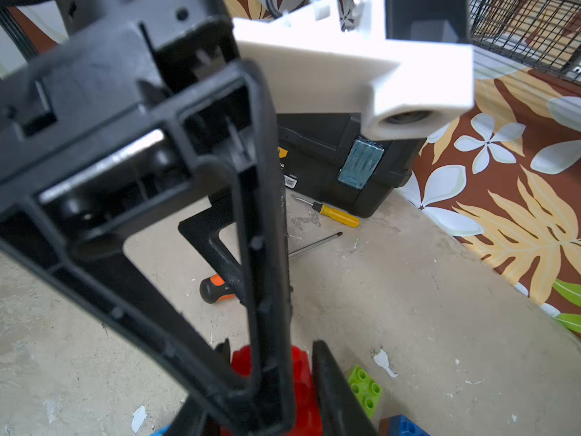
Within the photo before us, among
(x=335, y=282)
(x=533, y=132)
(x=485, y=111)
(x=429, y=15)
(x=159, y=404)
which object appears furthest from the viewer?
(x=485, y=111)

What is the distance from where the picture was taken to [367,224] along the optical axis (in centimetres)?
48.2

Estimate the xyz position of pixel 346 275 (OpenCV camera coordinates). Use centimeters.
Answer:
(8.5, 8.3, 38.8)

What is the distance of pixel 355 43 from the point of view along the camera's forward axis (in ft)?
0.258

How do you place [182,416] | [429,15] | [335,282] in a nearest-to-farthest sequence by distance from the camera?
[182,416], [429,15], [335,282]

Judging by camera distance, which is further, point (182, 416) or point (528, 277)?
point (528, 277)

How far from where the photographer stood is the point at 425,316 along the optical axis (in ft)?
1.251

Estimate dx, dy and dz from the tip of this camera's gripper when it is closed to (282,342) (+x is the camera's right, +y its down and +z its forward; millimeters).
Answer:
(6, -22, -36)

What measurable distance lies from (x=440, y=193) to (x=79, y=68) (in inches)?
24.91

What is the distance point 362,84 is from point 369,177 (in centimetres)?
33.9

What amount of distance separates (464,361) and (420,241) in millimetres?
198

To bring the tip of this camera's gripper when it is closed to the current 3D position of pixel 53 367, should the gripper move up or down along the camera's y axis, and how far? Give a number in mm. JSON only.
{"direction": "down", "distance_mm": 84}

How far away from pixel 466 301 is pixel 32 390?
1.850 feet

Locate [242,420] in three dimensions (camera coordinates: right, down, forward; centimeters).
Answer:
(-1.3, 4.9, 6.3)

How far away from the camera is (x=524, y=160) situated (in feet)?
1.494

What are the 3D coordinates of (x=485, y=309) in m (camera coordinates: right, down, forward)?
(0.312, 0.138, 0.427)

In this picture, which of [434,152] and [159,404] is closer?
[159,404]

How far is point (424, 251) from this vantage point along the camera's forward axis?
0.478m

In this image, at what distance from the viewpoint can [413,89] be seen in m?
0.087

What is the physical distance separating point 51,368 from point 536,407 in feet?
1.836

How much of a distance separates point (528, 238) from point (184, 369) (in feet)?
2.036

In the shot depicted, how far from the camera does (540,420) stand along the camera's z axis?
1.087 ft

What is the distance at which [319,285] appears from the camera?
1.184 feet

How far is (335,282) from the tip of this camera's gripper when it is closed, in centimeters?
29.0

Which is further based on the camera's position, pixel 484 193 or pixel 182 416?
pixel 484 193

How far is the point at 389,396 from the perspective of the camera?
0.961ft

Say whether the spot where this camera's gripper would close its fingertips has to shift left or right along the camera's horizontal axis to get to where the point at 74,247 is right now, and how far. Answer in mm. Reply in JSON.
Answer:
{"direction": "left", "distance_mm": 37}
